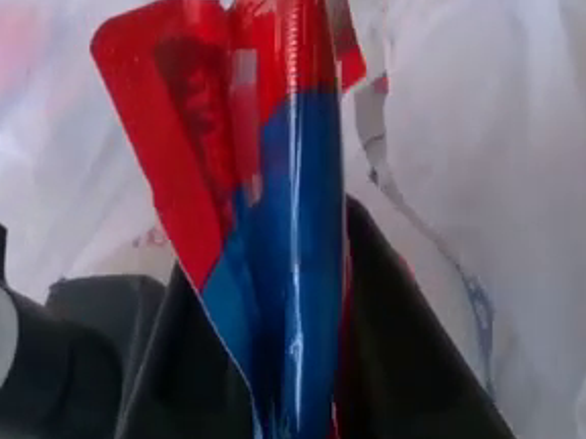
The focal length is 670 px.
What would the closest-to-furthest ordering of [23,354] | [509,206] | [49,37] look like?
[23,354]
[49,37]
[509,206]

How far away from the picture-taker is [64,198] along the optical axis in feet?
0.57

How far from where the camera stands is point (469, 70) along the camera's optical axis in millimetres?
191

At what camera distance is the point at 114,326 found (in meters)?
0.15

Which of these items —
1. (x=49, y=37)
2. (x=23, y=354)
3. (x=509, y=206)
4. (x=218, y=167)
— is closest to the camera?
(x=218, y=167)

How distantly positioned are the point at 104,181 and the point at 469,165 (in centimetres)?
10.3

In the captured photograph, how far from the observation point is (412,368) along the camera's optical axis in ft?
0.27

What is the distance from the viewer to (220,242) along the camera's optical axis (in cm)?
7.9

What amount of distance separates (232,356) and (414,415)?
22 mm

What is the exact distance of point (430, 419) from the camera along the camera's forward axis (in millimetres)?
78

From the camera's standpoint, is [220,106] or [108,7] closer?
[220,106]

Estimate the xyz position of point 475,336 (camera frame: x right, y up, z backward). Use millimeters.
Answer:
(51, -34, -195)

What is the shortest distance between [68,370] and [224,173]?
0.241 ft

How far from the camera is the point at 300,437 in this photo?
0.07 metres

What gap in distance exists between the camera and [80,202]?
0.584 ft

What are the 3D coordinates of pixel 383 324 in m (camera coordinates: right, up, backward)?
(0.012, -0.014, -0.089)

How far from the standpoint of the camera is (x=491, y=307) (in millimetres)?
189

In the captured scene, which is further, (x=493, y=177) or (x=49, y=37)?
(x=493, y=177)

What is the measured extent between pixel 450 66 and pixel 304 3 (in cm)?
12.7

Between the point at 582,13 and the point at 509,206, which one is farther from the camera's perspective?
the point at 509,206

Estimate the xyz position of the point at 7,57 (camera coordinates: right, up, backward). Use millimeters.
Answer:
(-66, 37, -147)

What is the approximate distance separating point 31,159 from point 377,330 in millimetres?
108
